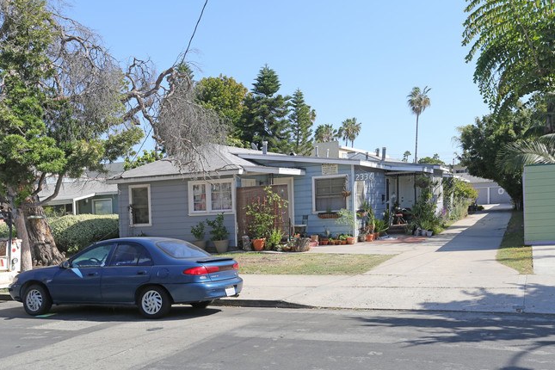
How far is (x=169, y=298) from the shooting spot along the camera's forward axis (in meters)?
8.57

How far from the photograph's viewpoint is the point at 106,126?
14.5 metres

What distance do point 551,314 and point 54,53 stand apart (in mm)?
13366

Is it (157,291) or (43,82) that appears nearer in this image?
(157,291)

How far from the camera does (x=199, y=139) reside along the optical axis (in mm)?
16345

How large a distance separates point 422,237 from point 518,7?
8.78 meters

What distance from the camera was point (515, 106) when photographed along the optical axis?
1702 cm

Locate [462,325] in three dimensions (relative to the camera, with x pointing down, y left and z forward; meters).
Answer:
(2.02, -2.66, 7.29)

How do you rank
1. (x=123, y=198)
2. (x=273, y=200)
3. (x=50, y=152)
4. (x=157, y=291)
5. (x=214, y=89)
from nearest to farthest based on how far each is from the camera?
(x=157, y=291) < (x=50, y=152) < (x=273, y=200) < (x=123, y=198) < (x=214, y=89)

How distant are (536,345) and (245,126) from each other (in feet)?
128

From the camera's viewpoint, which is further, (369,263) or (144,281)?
(369,263)

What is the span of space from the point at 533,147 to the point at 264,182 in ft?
31.5

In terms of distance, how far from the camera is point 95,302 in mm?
8981

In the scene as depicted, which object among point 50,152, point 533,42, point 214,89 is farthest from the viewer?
point 214,89

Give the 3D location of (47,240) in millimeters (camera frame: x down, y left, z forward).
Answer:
(1830, 7580, 16758)

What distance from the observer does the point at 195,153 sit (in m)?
16.7

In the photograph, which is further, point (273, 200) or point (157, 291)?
point (273, 200)

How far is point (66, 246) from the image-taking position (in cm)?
2052

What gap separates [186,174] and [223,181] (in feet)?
4.49

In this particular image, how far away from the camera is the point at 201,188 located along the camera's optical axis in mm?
18940

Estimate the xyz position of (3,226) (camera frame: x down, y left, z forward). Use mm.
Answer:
(1844, 12093, 22449)

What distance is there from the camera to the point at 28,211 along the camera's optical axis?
1609 cm

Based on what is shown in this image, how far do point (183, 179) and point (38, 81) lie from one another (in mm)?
6815
